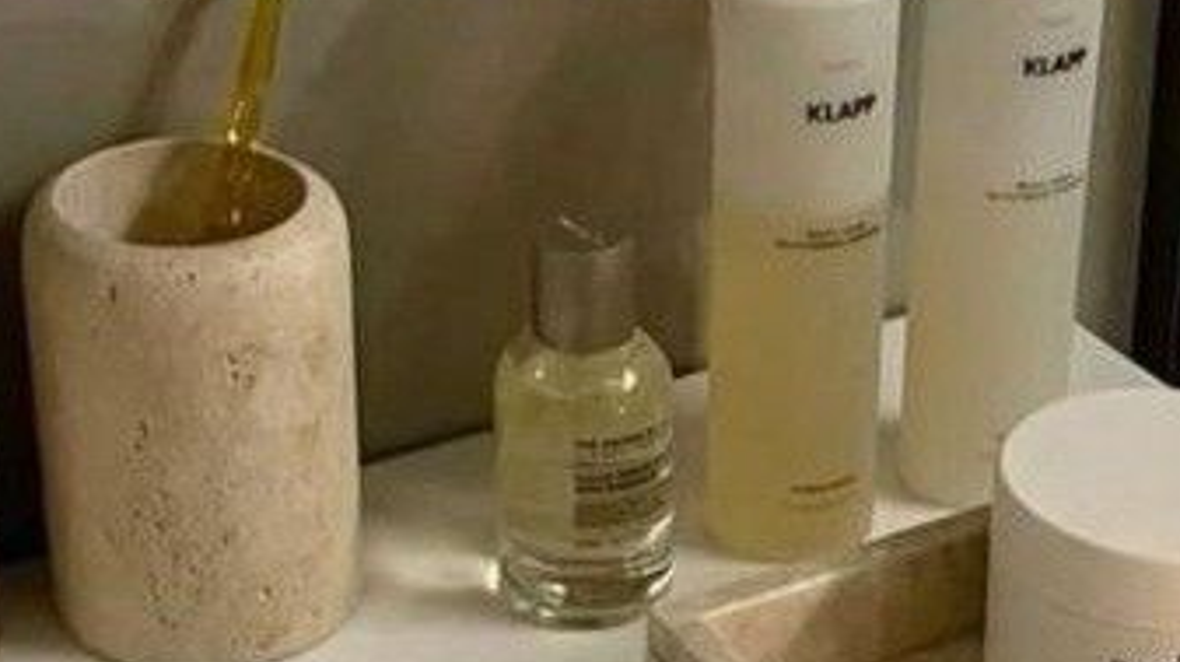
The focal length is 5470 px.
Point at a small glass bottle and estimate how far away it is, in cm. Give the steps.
Position in the image: (582, 439)
Edge pixels: (579, 222), (582, 621)
Size in the image = √((582 - 579)² + (621 - 222)²) = 399 px
True size ≈ 8.8 cm
Depth = focal length × true size / size in the image = 5470 × 8.8 / 399 = 120.6 cm
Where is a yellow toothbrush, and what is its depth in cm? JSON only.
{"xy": [239, 127], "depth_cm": 117.3}
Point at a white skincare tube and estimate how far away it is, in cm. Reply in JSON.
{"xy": [1003, 141], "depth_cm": 122.1}
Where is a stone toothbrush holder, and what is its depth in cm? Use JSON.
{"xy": [194, 408], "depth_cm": 114.8}
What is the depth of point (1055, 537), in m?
1.15
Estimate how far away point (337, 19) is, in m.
1.21
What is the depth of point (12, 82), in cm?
117.4
